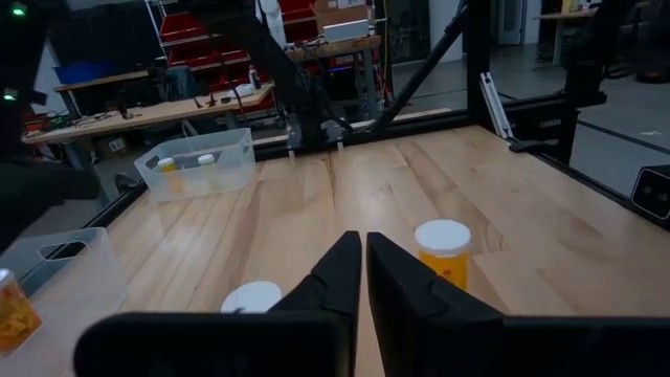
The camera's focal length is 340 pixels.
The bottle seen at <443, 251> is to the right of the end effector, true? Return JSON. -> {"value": true}
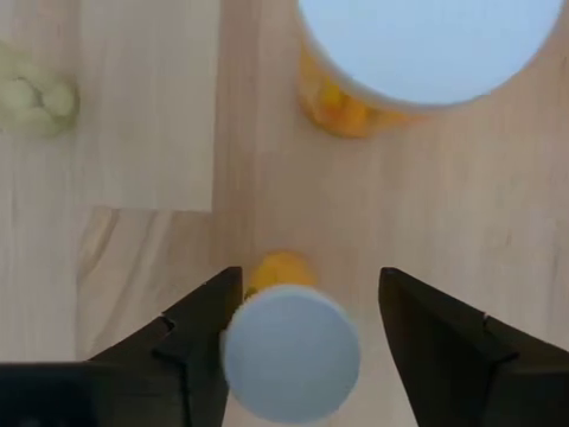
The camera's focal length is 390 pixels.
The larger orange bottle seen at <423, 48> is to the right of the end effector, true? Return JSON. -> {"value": true}
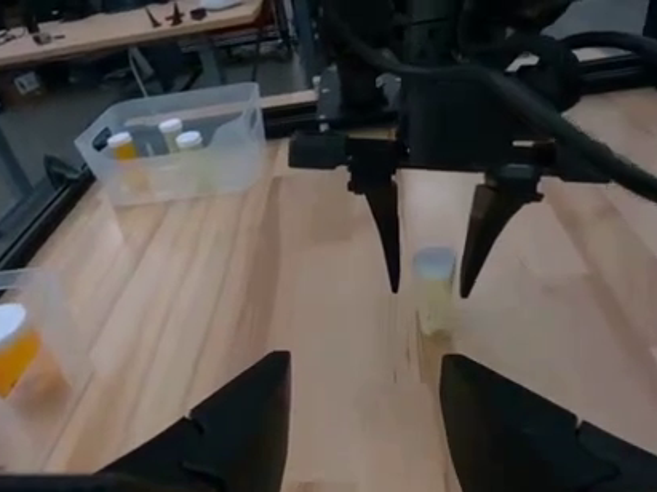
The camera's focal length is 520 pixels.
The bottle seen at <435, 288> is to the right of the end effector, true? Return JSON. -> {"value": true}
